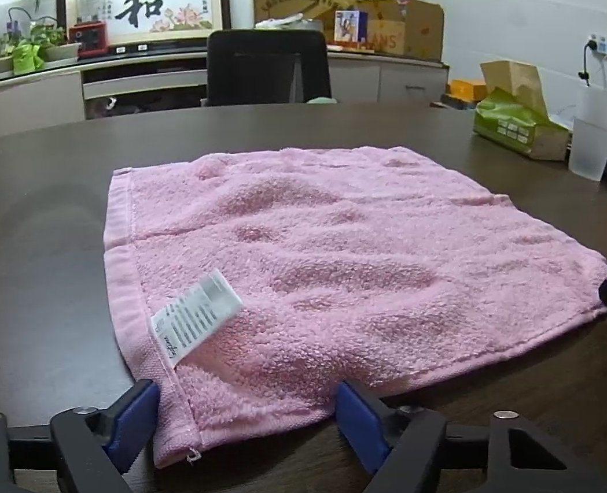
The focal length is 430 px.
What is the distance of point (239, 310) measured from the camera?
180 millimetres

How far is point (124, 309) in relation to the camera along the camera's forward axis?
0.205 metres

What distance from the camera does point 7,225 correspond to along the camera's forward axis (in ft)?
0.961

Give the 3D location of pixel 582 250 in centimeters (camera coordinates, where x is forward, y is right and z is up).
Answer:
(31.0, 23.7, 0.2)

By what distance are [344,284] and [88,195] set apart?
24.8 cm

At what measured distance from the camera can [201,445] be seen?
134 mm

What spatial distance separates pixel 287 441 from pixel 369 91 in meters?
1.940

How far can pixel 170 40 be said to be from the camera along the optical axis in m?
1.934

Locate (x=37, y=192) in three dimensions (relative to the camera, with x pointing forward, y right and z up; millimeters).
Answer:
(358, -253, 58)

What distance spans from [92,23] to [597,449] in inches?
82.34

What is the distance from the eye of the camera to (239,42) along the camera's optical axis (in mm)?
1436

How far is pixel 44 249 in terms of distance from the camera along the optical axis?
0.261 metres

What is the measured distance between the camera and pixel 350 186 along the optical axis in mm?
371

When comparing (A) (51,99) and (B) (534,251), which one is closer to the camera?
(B) (534,251)

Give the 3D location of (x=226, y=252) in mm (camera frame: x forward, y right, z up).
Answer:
(257, -46, -3)

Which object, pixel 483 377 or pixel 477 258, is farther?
pixel 477 258

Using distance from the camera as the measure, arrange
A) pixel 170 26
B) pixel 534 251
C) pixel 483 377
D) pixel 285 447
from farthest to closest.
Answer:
pixel 170 26 > pixel 534 251 > pixel 483 377 > pixel 285 447

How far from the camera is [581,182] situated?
0.525 meters

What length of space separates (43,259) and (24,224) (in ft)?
0.243

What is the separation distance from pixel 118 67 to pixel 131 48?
0.995 ft

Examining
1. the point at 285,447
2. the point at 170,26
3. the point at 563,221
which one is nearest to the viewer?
the point at 285,447

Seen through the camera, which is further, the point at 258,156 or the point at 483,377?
the point at 258,156

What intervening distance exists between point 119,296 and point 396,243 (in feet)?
0.582
